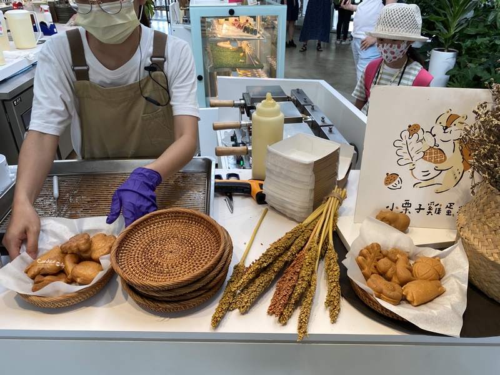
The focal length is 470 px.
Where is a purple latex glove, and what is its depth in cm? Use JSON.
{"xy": [135, 196], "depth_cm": 94.2}
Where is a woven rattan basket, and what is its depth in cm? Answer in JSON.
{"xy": [167, 249], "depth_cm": 83.2}
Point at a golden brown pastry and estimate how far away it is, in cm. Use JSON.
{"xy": [422, 291], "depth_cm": 78.2}
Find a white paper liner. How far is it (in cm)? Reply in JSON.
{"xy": [452, 280], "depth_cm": 81.3}
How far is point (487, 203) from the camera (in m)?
0.81
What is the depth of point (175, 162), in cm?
108.6
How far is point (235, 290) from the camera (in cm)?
81.8
